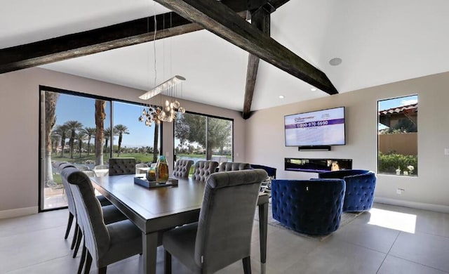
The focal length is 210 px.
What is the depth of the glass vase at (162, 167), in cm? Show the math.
Edge pixels: (162, 155), (162, 182)
True span ≈ 34.2 cm
Span in pixels = 182 - 155 = 27 px
Distance = focal length * true span / span in pixels = 210 * 34.2 / 27 = 266.0 cm
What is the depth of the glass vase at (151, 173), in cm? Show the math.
Edge pixels: (150, 166), (150, 181)
True span ≈ 18.6 cm
Span in pixels = 181 - 166 = 15 px
Distance = focal length * true span / span in pixels = 210 * 18.6 / 15 = 260.4 cm
